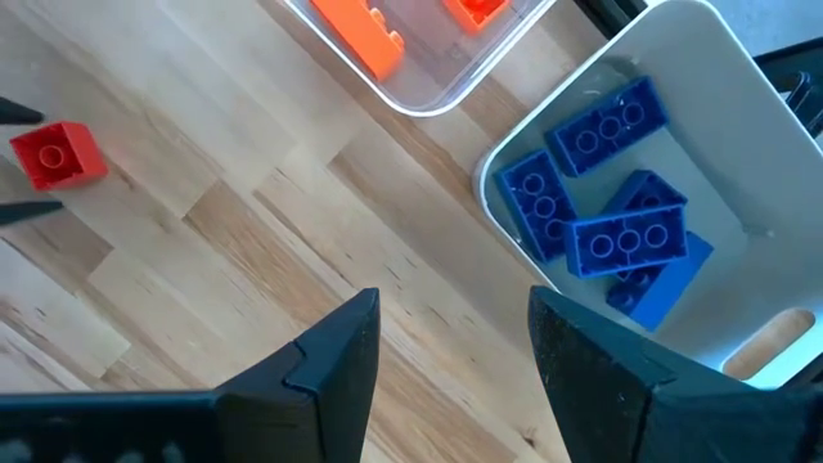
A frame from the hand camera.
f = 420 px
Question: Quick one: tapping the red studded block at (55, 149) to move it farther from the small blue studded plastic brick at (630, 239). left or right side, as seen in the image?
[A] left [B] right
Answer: [B]

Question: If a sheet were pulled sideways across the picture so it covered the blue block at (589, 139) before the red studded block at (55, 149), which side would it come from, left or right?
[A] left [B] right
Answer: [B]

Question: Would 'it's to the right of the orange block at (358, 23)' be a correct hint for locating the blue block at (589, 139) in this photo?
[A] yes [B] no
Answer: [A]

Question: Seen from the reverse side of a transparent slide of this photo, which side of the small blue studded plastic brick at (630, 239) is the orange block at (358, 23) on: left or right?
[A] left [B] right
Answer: [B]

